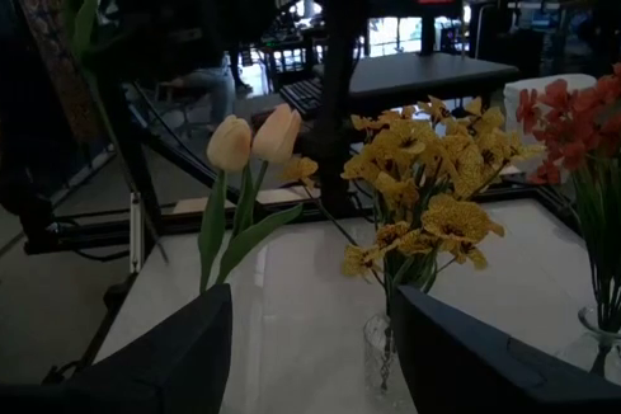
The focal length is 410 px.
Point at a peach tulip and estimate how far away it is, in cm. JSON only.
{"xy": [229, 145], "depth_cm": 30.9}
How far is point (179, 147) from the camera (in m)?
0.746
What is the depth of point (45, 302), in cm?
210.8
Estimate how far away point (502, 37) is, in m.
3.797
